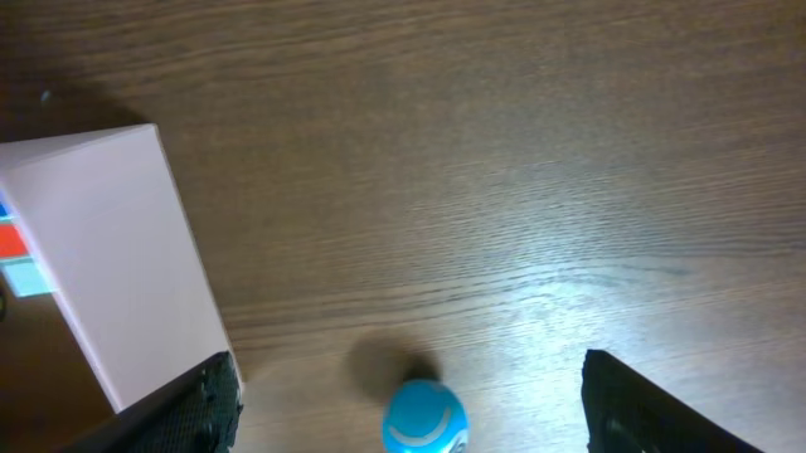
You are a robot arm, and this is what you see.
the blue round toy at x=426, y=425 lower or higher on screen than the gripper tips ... lower
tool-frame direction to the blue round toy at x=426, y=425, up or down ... down
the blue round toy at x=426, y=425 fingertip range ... 18 cm
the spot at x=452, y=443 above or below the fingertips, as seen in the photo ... below
